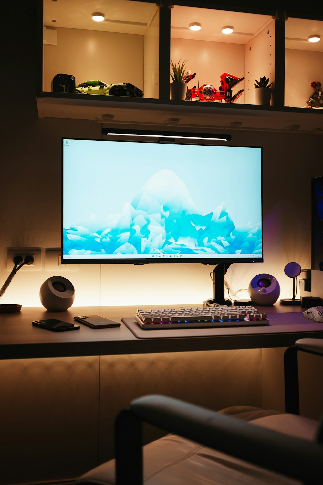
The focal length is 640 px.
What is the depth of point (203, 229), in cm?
204.9
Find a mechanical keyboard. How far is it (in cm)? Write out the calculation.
Pixel: (200, 317)
Edge pixels: (135, 318), (267, 317)
Apparent size = sqrt((267 - 135)**2 + (318 - 317)**2) = 132 px
Physical size ~ 36.4 cm
Depth = focal length * physical size / apparent size = 640 * 36.4 / 132 = 176.5 cm
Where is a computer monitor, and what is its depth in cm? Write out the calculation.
Pixel: (160, 200)
Edge pixels: (63, 196), (260, 203)
Apparent size = sqrt((260 - 63)**2 + (203 - 196)**2) = 197 px
Physical size ~ 62.1 cm
Depth = focal length * physical size / apparent size = 640 * 62.1 / 197 = 201.7 cm
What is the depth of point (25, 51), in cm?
209.9
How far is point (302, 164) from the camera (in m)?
2.34
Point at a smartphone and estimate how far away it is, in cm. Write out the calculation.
Pixel: (56, 325)
Edge pixels: (32, 323), (79, 328)
Apparent size = sqrt((79 - 32)**2 + (328 - 323)**2) = 47 px
Physical size ~ 12.6 cm
Depth = focal length * physical size / apparent size = 640 * 12.6 / 47 = 171.6 cm
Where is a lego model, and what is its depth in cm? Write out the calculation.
Pixel: (108, 89)
Edge pixels: (76, 87), (143, 91)
Apparent size = sqrt((143 - 76)**2 + (91 - 87)**2) = 67 px
Physical size ~ 20.6 cm
Depth = focal length * physical size / apparent size = 640 * 20.6 / 67 = 196.8 cm
